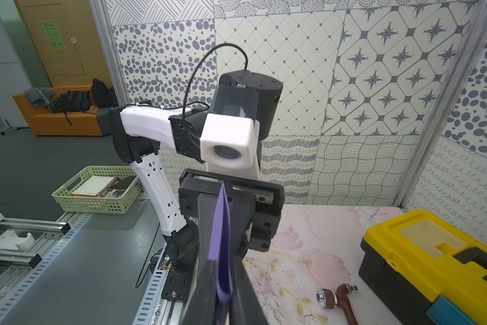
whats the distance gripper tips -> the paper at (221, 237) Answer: The gap is 1.4 centimeters.
